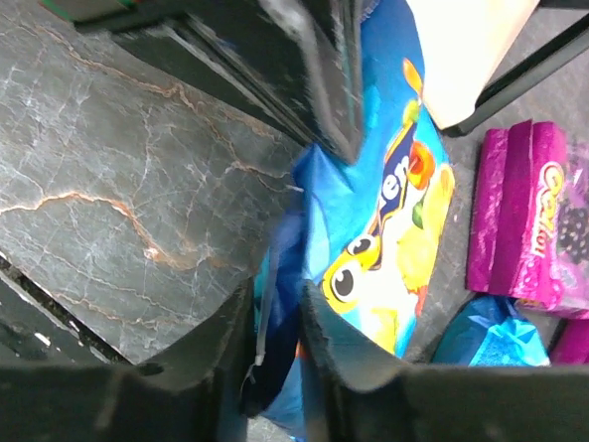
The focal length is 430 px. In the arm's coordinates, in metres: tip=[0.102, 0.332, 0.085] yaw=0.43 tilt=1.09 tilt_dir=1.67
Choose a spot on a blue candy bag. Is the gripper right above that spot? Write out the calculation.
Blue candy bag: at (491, 338)
Where the gripper would land: (195, 287)
Gap right in the image ≈ 0.199 m
Gap up in the image ≈ -0.036 m
Image right, in the arm's axes = (cos(yaw), sin(yaw)) = (cos(0.43), sin(0.43)) = (0.909, 0.417)
Image up, in the arm's axes = (-sin(yaw), cos(yaw)) = (-0.417, 0.909)
Move = gap right × image right + gap up × image up = 0.199 × (0.909, 0.417) + (-0.036) × (-0.417, 0.909) = (0.196, 0.050) m
New position = tip + move = (0.102, 0.332) + (0.196, 0.050) = (0.298, 0.382) m
Length of the move = √(0.196² + 0.050²) = 0.202 m
Lined up (within 0.02 m)? 0.202 ≥ 0.02, so no
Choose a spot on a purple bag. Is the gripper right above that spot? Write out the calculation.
Purple bag: at (555, 214)
Where the gripper would land: (195, 287)
Gap right in the image ≈ 0.261 m
Gap up in the image ≈ 0.052 m
Image right, in the arm's axes = (cos(yaw), sin(yaw)) = (cos(0.43), sin(0.43)) = (0.909, 0.417)
Image up, in the arm's axes = (-sin(yaw), cos(yaw)) = (-0.417, 0.909)
Move = gap right × image right + gap up × image up = 0.261 × (0.909, 0.417) + 0.052 × (-0.417, 0.909) = (0.216, 0.156) m
New position = tip + move = (0.102, 0.332) + (0.216, 0.156) = (0.318, 0.488) m
Length of the move = √(0.216² + 0.156²) = 0.266 m
Lined up (within 0.02 m)? 0.266 ≥ 0.02, so no
